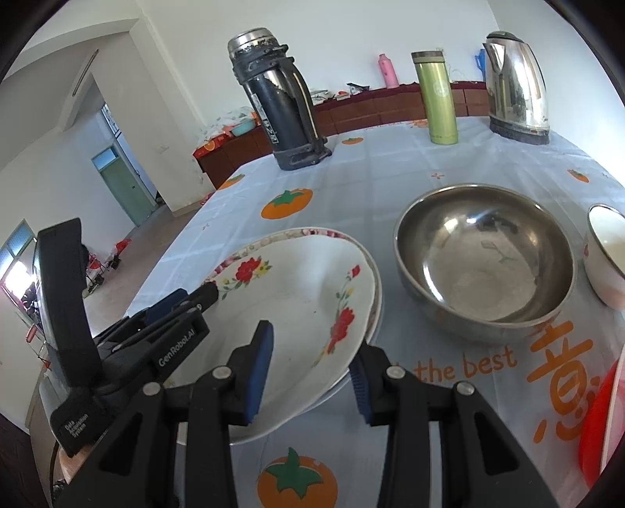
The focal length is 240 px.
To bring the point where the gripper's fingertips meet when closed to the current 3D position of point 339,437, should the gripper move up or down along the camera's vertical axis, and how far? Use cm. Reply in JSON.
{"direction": "down", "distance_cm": 6.8}

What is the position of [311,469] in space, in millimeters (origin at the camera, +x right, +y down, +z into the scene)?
(3, 124, 109)

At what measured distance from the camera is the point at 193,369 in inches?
6.28

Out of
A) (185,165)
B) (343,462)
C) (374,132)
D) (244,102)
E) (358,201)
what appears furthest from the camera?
(185,165)

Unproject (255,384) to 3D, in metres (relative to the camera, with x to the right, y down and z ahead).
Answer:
(-0.018, 0.042, 0.077)

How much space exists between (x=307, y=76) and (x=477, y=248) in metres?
2.534

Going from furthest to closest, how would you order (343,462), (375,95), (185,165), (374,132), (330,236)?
(185,165) > (375,95) > (374,132) > (330,236) > (343,462)

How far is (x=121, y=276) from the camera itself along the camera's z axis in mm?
2970

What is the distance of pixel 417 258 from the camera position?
14.6 cm

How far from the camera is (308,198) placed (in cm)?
35.4

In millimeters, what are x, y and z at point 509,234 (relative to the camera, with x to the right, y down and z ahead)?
(146, -24, 124)

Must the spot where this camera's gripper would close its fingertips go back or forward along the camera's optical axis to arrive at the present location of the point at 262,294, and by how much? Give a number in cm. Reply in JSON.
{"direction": "forward", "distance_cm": 6.0}

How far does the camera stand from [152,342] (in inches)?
4.31

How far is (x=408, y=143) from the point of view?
393 millimetres

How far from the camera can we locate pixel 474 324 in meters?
0.086

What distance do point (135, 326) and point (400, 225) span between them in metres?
0.223

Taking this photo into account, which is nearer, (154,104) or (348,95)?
(348,95)

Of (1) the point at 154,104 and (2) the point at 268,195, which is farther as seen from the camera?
(1) the point at 154,104

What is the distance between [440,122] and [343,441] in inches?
18.80

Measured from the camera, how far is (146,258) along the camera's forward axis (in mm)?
2909

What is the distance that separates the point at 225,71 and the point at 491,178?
2.849 m

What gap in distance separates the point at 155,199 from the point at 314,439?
21.317ft

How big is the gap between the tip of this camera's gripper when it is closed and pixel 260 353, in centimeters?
4.2

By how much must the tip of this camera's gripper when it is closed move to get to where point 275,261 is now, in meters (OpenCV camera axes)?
(-0.027, -0.042, 0.073)

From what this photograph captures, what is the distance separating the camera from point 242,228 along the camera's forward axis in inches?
14.47

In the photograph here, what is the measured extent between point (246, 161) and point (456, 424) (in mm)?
2608

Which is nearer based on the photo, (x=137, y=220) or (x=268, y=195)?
(x=268, y=195)
